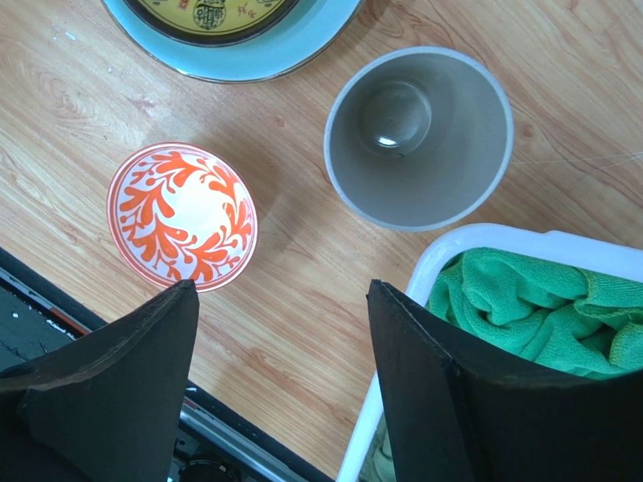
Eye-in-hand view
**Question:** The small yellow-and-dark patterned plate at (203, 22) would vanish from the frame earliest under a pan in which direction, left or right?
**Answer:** Right.

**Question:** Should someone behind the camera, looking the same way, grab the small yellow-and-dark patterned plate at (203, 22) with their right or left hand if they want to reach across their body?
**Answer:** Right.

